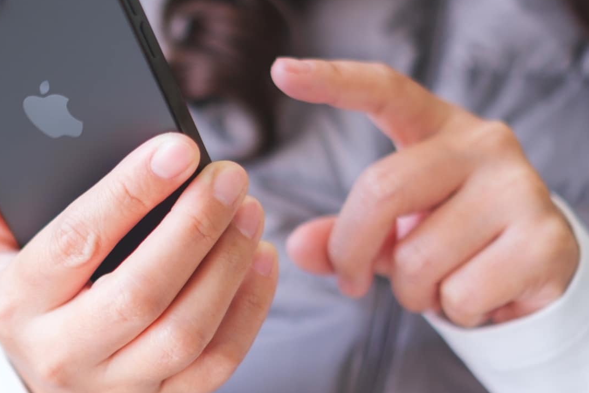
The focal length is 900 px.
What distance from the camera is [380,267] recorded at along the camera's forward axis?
51cm

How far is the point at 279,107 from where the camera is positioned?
64 centimetres

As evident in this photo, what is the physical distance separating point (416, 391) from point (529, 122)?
0.20 m

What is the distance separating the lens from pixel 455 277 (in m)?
0.48

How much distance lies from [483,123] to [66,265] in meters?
0.23

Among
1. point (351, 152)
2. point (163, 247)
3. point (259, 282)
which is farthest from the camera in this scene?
point (351, 152)

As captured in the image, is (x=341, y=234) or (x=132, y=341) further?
(x=341, y=234)

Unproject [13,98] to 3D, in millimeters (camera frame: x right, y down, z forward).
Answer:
(-127, -45, 398)

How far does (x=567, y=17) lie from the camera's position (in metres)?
0.68

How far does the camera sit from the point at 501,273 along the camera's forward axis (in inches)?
18.8

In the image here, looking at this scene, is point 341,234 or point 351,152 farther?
point 351,152

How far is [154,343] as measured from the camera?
39 centimetres

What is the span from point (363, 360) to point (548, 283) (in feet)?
0.45

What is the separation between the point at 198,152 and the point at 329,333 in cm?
23

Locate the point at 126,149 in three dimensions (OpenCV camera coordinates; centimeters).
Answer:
(-8, -2, 41)

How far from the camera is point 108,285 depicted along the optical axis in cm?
37

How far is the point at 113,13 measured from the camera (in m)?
0.36

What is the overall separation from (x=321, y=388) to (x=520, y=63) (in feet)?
0.87

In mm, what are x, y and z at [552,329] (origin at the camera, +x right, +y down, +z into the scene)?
(133, 71, 500)

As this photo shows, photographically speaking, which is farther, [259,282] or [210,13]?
[210,13]

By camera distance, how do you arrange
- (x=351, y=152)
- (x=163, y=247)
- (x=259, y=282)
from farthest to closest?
1. (x=351, y=152)
2. (x=259, y=282)
3. (x=163, y=247)

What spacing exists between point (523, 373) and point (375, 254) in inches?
4.2

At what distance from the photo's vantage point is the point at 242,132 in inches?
24.9
